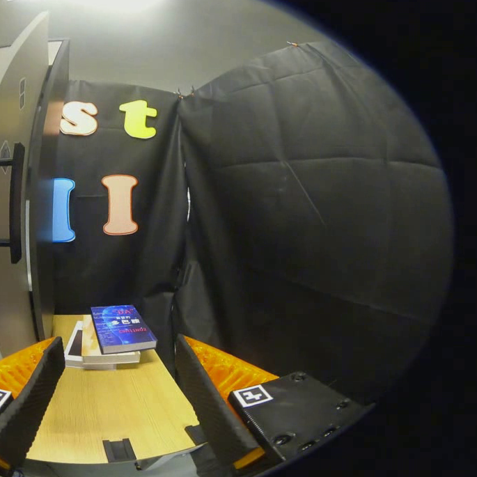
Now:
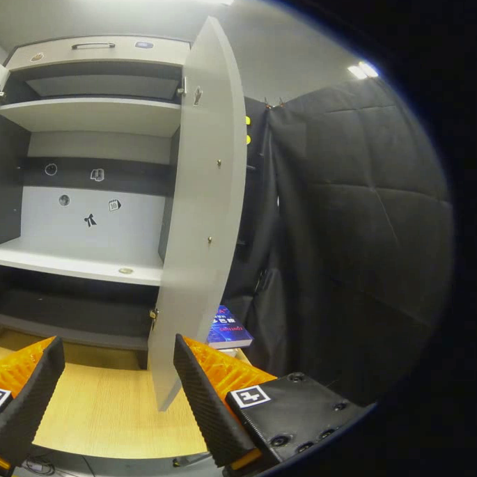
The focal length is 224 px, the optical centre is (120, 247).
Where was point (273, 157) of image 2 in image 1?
[181, 146]
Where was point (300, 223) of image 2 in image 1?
[212, 210]
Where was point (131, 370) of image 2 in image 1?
hidden
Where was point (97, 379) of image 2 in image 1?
hidden
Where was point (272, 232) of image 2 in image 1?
[185, 224]
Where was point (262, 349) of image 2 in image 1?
hidden
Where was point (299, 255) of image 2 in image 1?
[215, 244]
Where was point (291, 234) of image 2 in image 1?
[204, 223]
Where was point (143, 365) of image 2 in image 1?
hidden
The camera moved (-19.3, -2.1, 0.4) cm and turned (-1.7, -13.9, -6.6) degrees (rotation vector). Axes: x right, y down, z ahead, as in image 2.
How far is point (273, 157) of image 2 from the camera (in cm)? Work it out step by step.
Same point in image 1: (181, 146)
Lens distortion: too large to triangulate
Depth ≈ 90.4 cm
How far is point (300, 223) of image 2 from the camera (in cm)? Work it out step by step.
Same point in image 1: (212, 210)
Lens distortion: too large to triangulate
Depth ≈ 74.9 cm
